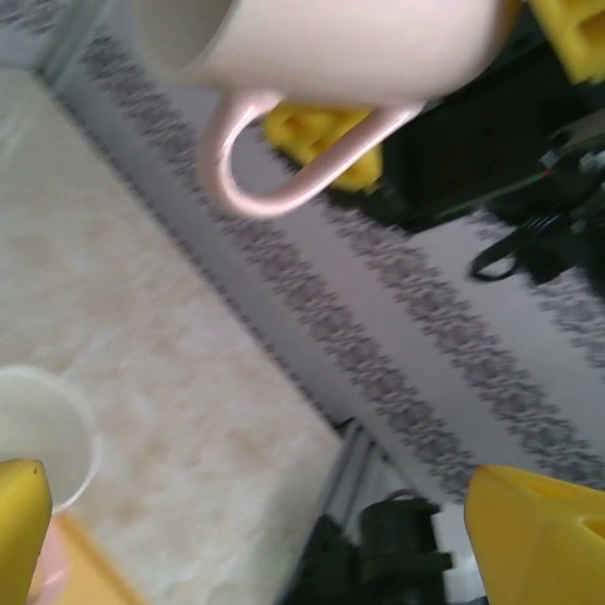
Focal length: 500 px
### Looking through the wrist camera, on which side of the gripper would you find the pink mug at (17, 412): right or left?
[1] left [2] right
1

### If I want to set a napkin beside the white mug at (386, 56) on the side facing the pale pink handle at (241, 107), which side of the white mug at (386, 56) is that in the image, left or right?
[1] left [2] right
1

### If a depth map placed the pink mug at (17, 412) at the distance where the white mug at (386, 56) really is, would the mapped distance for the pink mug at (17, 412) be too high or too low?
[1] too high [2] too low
2

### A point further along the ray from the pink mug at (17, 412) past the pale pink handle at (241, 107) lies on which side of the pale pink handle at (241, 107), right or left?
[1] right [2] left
1

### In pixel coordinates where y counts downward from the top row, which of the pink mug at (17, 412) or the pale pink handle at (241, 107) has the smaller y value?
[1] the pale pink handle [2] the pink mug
1

